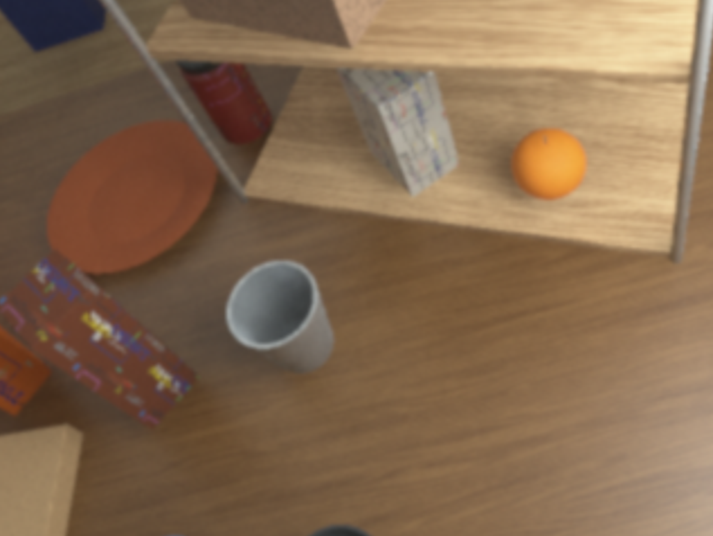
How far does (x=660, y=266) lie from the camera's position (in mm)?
706

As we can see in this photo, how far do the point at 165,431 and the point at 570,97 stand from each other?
56.5cm

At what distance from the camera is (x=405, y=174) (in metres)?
0.777

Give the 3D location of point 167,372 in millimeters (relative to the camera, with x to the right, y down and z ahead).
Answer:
(-186, 101, 745)

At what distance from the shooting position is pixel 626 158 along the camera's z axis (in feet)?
2.499

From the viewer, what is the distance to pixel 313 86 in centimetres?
94.4

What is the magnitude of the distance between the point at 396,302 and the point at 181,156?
1.227 ft

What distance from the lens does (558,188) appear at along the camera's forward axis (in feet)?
2.361

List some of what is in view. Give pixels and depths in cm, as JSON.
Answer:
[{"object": "box", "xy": [12, 521], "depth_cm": 73.1}]

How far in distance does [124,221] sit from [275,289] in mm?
288

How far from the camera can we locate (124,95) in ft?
3.472

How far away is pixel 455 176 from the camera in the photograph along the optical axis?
0.811m

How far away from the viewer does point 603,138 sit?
0.781 meters

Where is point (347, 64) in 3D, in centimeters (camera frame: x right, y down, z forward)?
(-0.7, -17.2, 60.4)
